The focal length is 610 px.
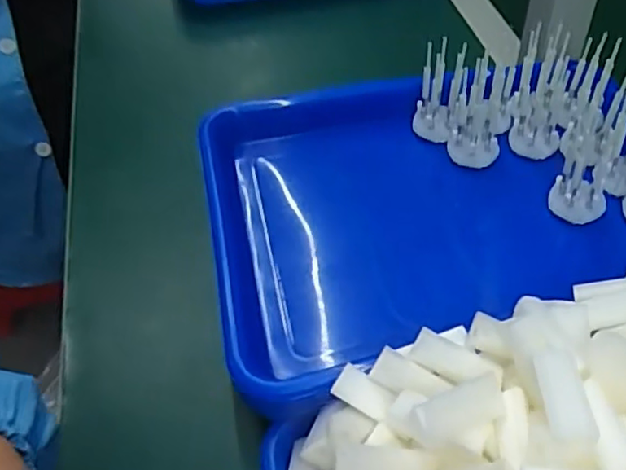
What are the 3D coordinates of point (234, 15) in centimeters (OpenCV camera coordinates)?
(-8.1, -24.3, 70.3)

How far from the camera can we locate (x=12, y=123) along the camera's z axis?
0.907 metres

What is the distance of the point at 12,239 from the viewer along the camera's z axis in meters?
1.044

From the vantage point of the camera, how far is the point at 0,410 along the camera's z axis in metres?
0.296

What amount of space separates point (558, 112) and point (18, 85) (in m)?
0.726

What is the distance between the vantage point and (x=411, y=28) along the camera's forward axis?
2.224ft

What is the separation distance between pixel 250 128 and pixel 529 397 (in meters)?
0.302

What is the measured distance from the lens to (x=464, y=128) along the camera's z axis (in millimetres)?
455

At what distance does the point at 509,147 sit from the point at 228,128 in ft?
0.713

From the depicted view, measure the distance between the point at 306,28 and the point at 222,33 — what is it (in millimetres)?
92

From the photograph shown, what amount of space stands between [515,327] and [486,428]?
0.050m

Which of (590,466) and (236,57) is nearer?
(590,466)

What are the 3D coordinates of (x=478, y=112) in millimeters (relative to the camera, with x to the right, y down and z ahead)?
(125, -92, 447)

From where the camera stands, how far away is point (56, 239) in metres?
1.068

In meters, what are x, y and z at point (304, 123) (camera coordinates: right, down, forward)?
(-0.003, -0.088, 0.492)

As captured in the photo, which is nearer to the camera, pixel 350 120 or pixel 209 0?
pixel 350 120

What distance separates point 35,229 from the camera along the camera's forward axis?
1057 mm

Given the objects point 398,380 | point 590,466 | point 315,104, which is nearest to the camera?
point 590,466

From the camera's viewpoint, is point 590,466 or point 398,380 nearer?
point 590,466

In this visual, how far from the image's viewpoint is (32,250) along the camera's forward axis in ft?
3.523

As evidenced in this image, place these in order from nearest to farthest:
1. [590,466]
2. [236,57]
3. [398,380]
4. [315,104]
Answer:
1. [590,466]
2. [398,380]
3. [315,104]
4. [236,57]

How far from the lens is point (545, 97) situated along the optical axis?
47.3cm

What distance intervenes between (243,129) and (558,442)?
1.095 feet
